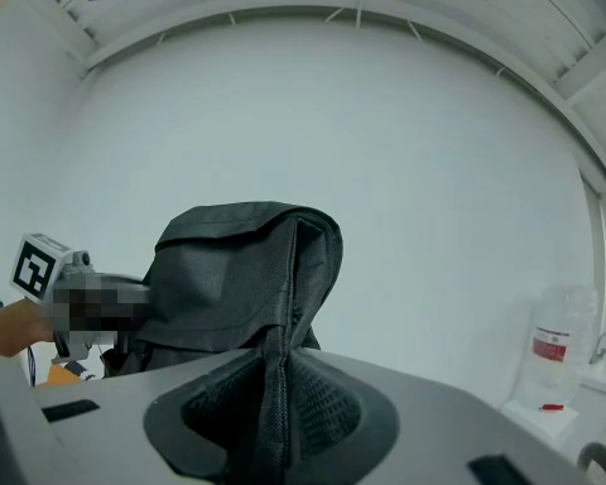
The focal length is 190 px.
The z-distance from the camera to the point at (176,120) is 71 cm.
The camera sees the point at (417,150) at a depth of 67 cm.
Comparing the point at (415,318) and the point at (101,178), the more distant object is the point at (101,178).
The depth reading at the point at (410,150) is 67 cm.
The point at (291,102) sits 71 cm from the camera.
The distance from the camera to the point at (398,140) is 68 cm.
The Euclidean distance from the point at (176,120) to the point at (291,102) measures 55 cm.
